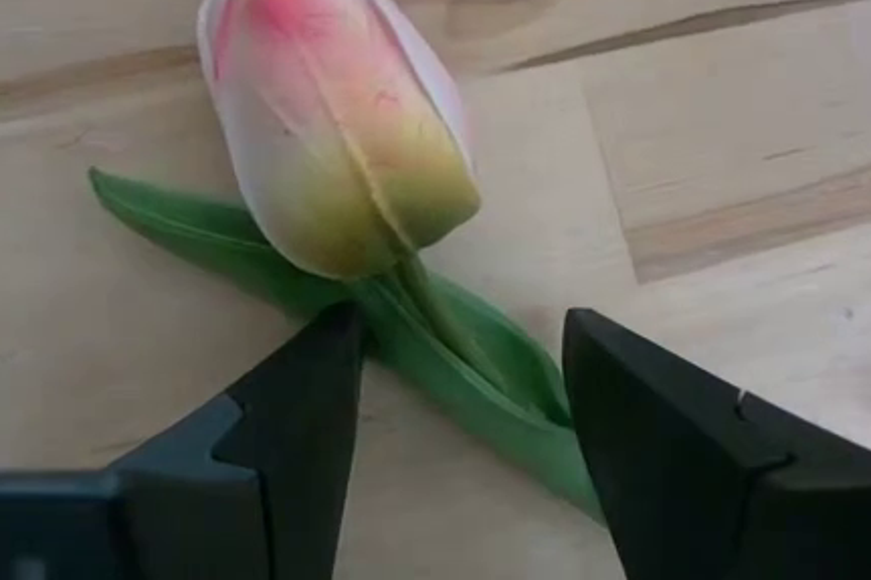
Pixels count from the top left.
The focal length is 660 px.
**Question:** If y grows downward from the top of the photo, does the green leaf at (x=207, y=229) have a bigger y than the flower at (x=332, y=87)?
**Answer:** yes

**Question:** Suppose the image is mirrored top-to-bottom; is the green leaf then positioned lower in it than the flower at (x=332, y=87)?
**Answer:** no

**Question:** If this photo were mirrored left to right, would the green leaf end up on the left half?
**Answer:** no

